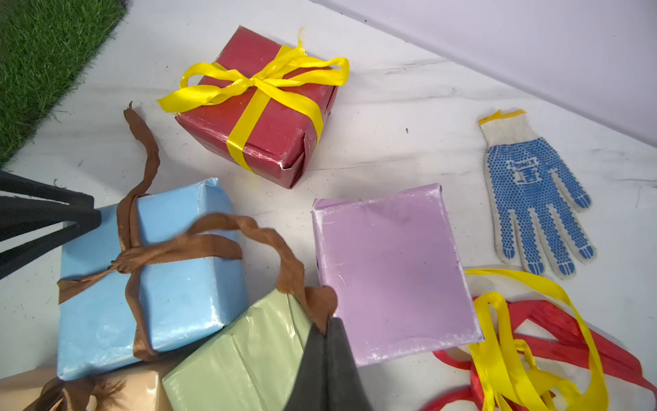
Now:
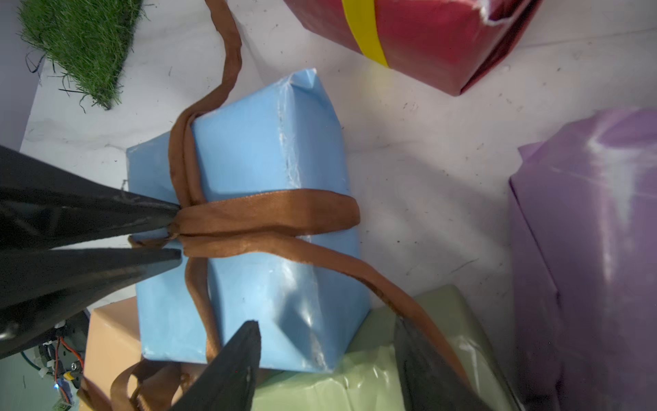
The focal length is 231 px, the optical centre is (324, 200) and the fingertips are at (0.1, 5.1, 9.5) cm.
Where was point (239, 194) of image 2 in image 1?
[167, 241]
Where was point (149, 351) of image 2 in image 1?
[68, 370]
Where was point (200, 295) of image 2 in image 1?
[135, 302]
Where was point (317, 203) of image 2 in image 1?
[218, 242]
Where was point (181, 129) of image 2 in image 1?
[129, 203]
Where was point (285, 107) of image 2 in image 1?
[201, 195]
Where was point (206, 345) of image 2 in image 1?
[134, 341]
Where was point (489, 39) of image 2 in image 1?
[288, 173]
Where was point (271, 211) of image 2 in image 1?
[190, 245]
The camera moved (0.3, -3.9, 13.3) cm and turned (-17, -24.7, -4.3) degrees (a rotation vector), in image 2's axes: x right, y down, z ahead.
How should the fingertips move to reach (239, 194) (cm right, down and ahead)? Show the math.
Match in image 1: (167, 241)
Lens distortion: small
With the camera's turn undone = (167, 241) rotated by (17, 24.7, 4.3) degrees = (286, 163)
Shift in x = 286 − 239 = 47 px
Pixels from centre = 286 − 324 = -38 px
Depth = (focal length × move right − pixels from centre × move ahead) / shift = (231 × 0.3 − (-38) × 13.3) / 47 = (69.3 − (-505.4)) / 47 = 574.7 / 47 = 12.2 cm
Right of the camera = (x − centre x) × depth / focal length = (239 − 324) × 12.2 / 231 = -4.5 cm
Down from the camera = (y − centre y) × depth / focal length = (194 − 200) × 12.2 / 231 = -0.3 cm
Offset = (right, down, depth) − fingertips = (-4.5, -0.3, 12.2) − (0.1, 5.1, 9.5) = (-4.6, -5.4, 2.7) cm
Between the fingers? no
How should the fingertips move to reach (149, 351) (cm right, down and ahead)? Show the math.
Match in image 1: (68, 370)
Lens distortion: small
With the camera's turn undone = (68, 370) rotated by (17, 24.7, 4.3) degrees = (235, 243)
Shift in y = 243 − 351 = -108 px
Pixels from centre = 243 − 200 = 43 px
Depth = (focal length × move down − pixels from centre × move ahead) / shift = (231 × (-3.9) − 43 × 13.3) / (-108) = (-900.9 − 571.9) / (-108) = -1472.8 / (-108) = 13.6 cm
Right of the camera ≈ -10.3 cm
Down from the camera ≈ 8.3 cm
Offset = (right, down, depth) − fingertips = (-10.3, 8.3, 13.6) − (0.1, 5.1, 9.5) = (-10.4, 3.2, 4.1) cm
Between the fingers? no
